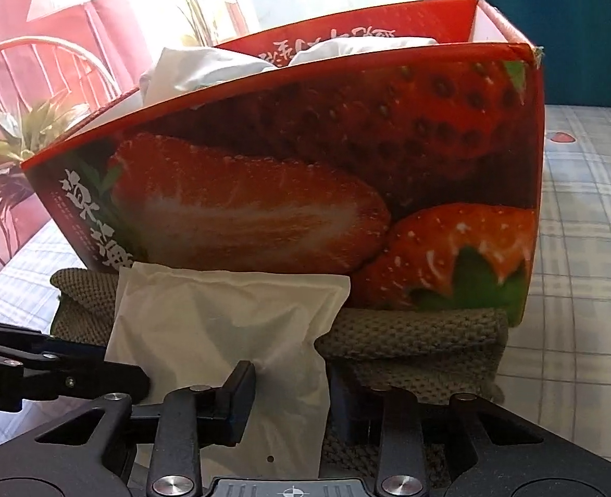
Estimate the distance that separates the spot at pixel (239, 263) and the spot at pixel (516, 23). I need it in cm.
41.3 centimeters

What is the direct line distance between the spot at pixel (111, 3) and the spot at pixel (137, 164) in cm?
63.1 centimeters

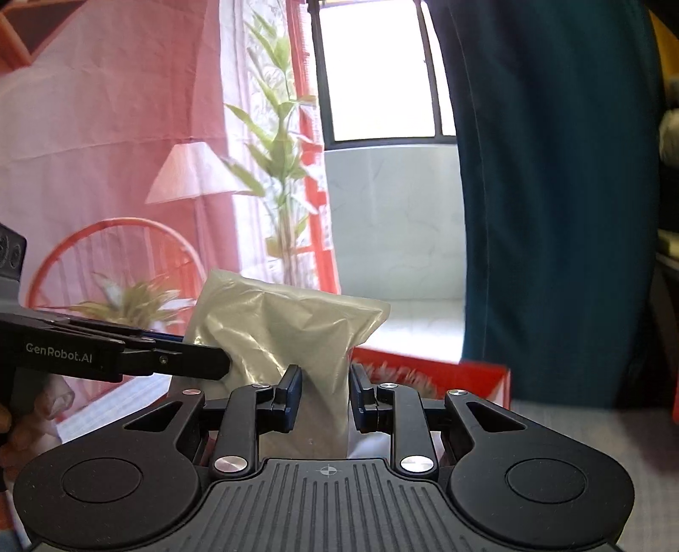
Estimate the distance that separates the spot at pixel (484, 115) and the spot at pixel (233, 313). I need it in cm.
36.1 centimeters

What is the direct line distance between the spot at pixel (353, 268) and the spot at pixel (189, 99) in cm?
163.2 centimeters

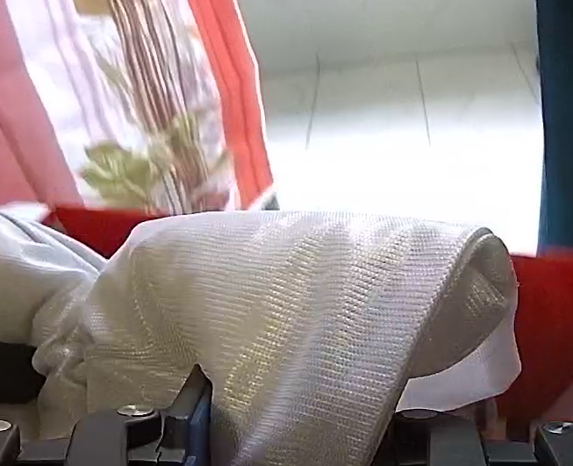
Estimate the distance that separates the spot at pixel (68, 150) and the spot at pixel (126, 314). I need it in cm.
63.5 centimeters

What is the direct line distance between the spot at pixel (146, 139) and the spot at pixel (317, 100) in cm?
103.7 centimeters

